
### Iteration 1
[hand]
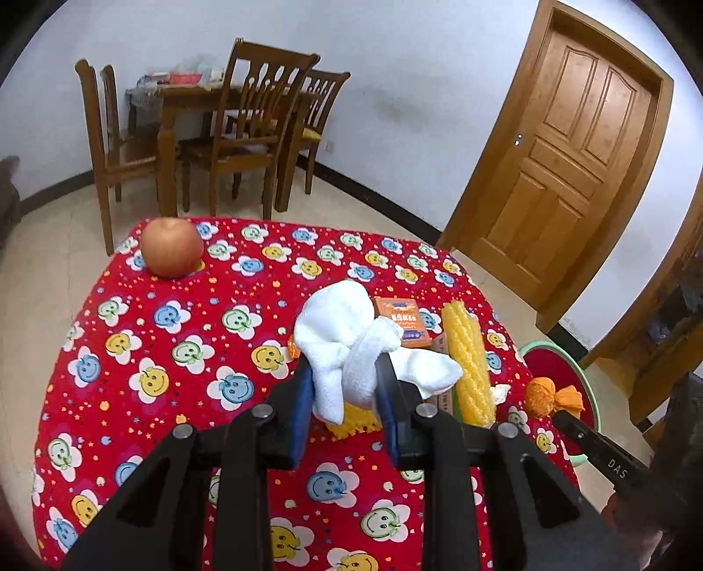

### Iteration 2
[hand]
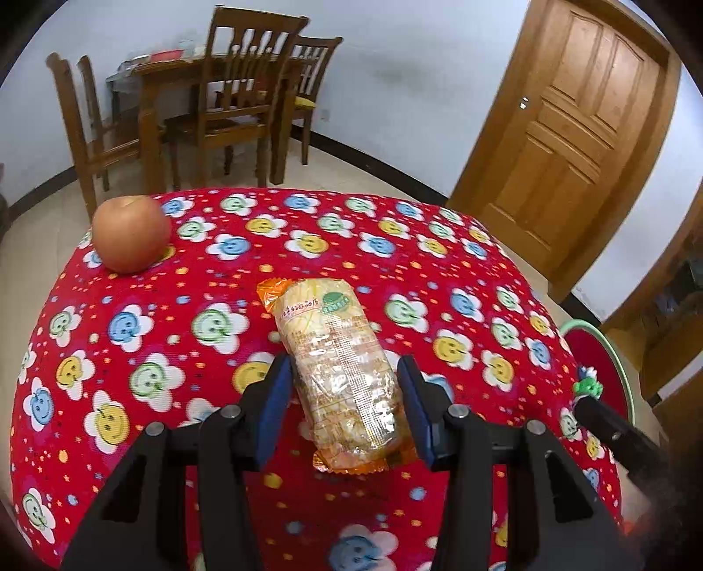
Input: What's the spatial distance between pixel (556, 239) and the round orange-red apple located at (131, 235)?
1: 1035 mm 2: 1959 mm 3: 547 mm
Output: 2: 1959 mm
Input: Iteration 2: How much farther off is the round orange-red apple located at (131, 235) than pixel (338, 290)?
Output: 27 mm
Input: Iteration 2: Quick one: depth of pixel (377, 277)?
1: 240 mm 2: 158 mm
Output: 1: 240 mm
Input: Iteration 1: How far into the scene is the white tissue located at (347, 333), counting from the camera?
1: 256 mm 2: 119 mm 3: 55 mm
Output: 2: 119 mm
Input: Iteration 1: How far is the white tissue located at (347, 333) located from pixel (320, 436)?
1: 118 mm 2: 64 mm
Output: 1: 118 mm
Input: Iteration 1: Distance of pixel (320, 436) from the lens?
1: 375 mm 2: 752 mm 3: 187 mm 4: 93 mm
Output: 3: 187 mm
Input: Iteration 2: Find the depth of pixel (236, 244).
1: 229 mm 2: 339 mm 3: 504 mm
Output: 1: 229 mm
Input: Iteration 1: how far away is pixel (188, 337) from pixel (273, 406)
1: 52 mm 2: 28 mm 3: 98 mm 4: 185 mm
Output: 4: 185 mm
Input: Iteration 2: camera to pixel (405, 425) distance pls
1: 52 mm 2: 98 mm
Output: 2: 98 mm
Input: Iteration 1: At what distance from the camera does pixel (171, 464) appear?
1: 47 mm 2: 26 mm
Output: 1: 47 mm
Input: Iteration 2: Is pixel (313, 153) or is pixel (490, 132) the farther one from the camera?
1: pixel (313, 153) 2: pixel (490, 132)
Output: 1: pixel (313, 153)
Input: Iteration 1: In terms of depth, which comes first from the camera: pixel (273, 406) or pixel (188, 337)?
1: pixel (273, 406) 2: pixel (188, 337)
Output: 1: pixel (273, 406)
